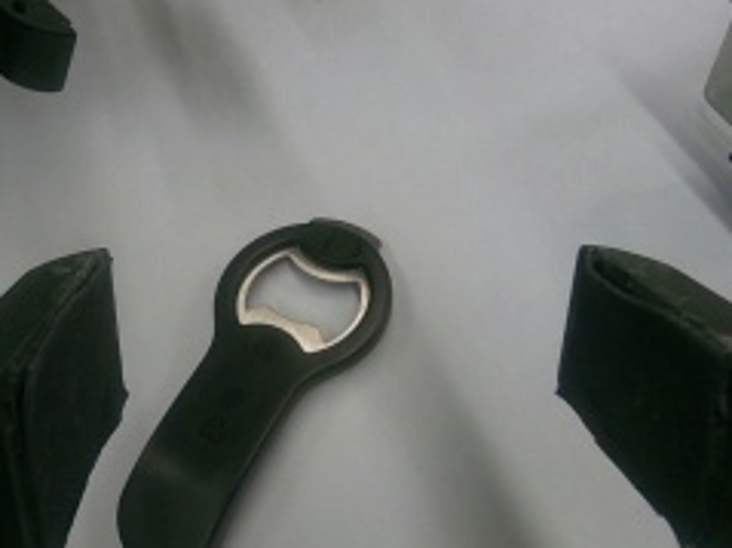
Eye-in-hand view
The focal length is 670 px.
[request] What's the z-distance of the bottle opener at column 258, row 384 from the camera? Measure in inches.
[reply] ~6.2 inches
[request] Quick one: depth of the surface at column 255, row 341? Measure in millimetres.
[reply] ~163 millimetres
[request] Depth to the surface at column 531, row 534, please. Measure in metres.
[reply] ~0.142 metres
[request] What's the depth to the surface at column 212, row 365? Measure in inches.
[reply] ~6.3 inches
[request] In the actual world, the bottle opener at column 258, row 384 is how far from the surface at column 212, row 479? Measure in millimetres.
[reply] ~24 millimetres
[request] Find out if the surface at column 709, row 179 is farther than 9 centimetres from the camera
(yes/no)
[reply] yes
